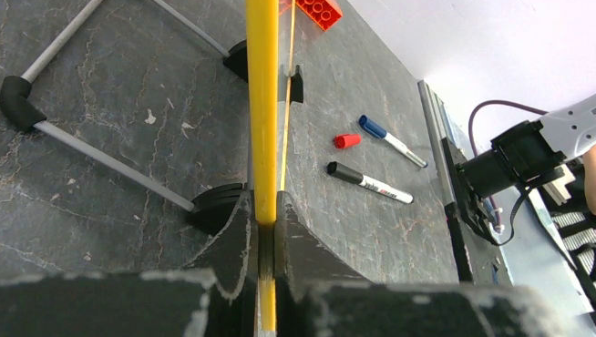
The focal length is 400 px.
How far off is the point at 536,179 from whoever took this picture?
55.5 cm
How far away does the point at 133,224 sit from the point where this was shot?
18.0 cm
Guess how far the point at 560,170 is from the lens.
53.6 cm
is the point at 159,219 nearer to camera compared to the point at 355,249
yes
Compute the depth of the point at 13,268 in camera coordinates.
13.6 cm
How far do you reckon the point at 560,170 is from the point at 355,249?
37.7 cm
What is the true 3D distance from the point at 142,199 to the point at 536,179?
54.1 cm
Work out how far the point at 142,199 is from the camera's viewpoint.
19.0 cm
